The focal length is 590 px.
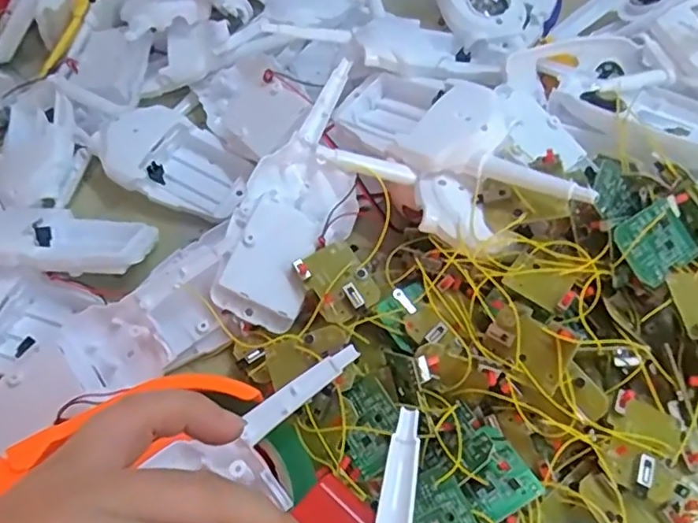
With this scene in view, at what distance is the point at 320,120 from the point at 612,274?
0.183 meters

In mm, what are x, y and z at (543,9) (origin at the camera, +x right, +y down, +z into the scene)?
(141, -183, 431)

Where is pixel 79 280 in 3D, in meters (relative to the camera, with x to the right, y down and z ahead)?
(-0.158, 0.011, 0.349)

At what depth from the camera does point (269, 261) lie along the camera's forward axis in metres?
0.322

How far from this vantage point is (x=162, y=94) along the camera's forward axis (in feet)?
1.449

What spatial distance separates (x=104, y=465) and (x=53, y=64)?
0.383m

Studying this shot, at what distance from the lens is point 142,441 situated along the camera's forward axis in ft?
0.566

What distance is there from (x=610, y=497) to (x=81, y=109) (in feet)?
1.399

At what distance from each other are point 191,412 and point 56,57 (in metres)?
0.376

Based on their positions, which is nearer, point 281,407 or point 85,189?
point 281,407

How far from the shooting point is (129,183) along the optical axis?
0.383 metres

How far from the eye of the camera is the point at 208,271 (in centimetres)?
31.7

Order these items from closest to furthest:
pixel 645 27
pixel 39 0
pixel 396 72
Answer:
pixel 396 72 < pixel 645 27 < pixel 39 0

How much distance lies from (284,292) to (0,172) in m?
0.227

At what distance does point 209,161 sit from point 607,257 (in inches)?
10.41

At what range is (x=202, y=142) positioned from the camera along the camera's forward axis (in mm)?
411

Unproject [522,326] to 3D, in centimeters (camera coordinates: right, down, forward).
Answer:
(8.7, 3.3, 29.8)

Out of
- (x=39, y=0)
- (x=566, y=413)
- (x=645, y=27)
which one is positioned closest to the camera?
(x=566, y=413)

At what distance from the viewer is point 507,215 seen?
0.309m

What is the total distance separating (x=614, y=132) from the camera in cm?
34.7

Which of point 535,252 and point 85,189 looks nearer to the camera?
point 535,252

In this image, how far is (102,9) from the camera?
453 millimetres

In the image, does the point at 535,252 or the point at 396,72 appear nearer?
the point at 535,252
